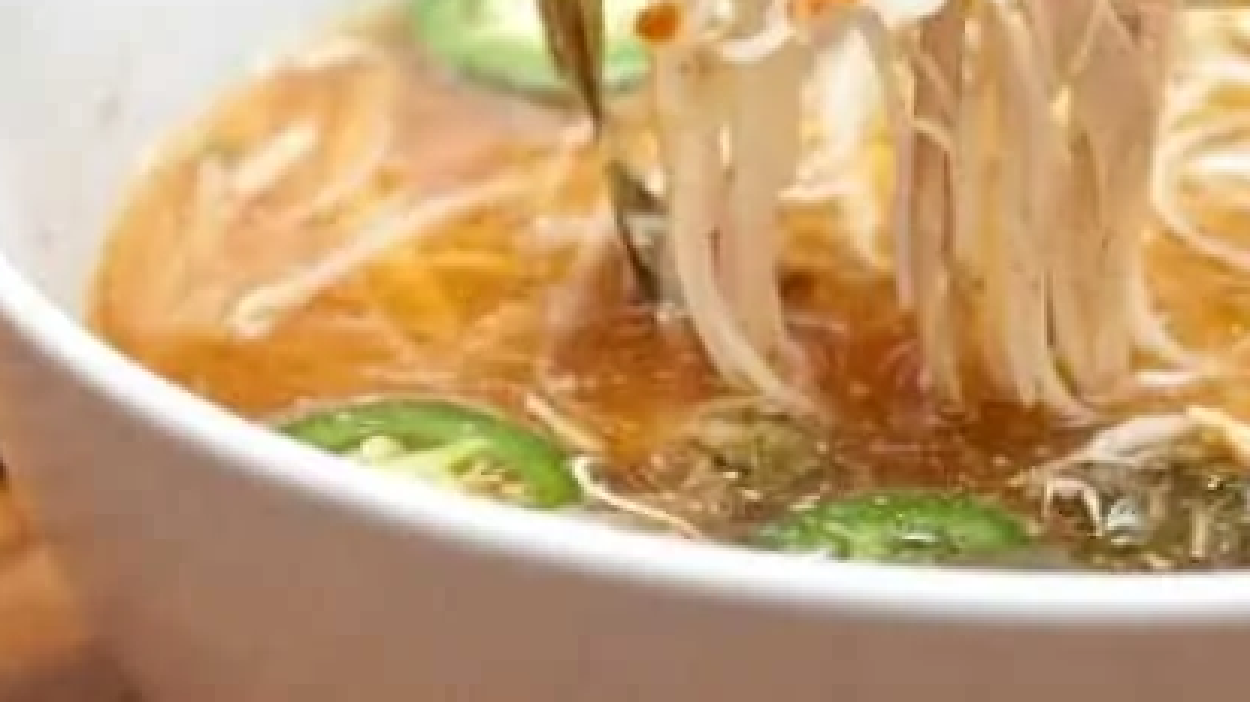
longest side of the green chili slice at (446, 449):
2.8 centimetres.
